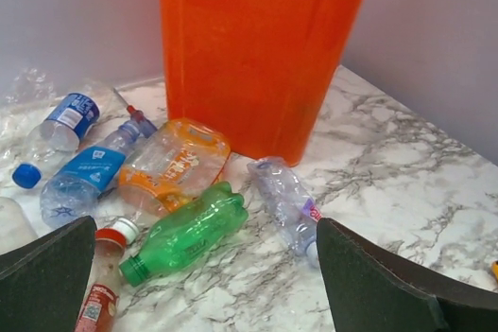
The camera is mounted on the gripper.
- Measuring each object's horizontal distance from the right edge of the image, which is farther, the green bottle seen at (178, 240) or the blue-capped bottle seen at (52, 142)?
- The blue-capped bottle.
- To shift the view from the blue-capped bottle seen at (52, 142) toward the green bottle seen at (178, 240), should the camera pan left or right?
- Right.
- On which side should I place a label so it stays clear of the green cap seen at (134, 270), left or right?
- Right.
